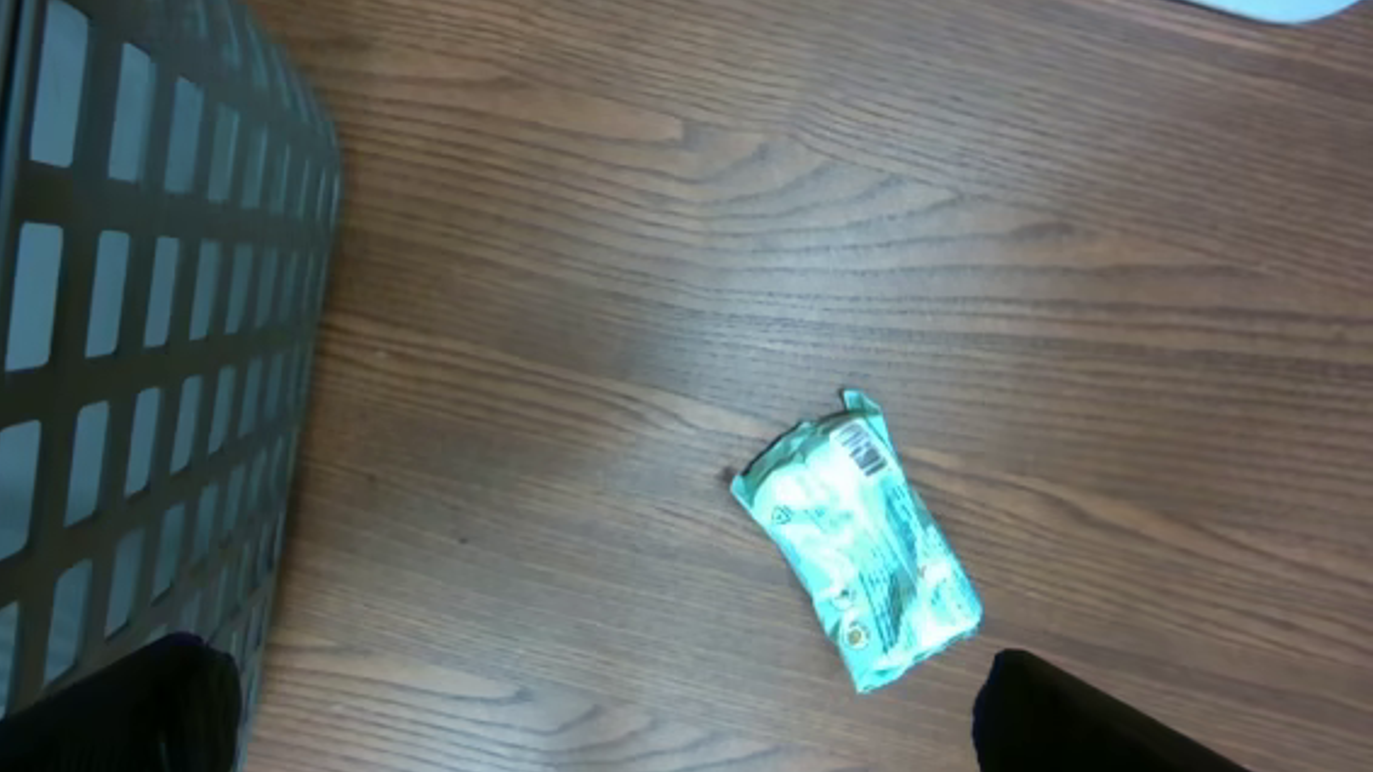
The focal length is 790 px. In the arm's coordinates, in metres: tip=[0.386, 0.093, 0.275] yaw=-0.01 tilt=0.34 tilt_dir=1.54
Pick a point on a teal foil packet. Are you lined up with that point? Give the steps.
Teal foil packet: pixel (859, 549)
Where the gripper would land: (595, 406)
Offset right in the picture ≈ 0.121 m
Offset up in the picture ≈ -0.062 m
Picture right, in the arm's axes = (cos(yaw), sin(yaw)) = (cos(-0.01), sin(-0.01)) = (1.000, -0.010)
Picture up, in the arm's axes = (-sin(yaw), cos(yaw)) = (0.010, 1.000)
Move = offset right × picture right + offset up × picture up = 0.121 × (1.000, -0.010) + (-0.062) × (0.010, 1.000) = (0.120, -0.063) m
New position = tip + move = (0.386, 0.093) + (0.120, -0.063) = (0.506, 0.030) m
Distance to move = √(0.120² + (-0.063)²) = 0.136 m
Lined up (within 0.02 m)? 0.136 ≥ 0.02, so no
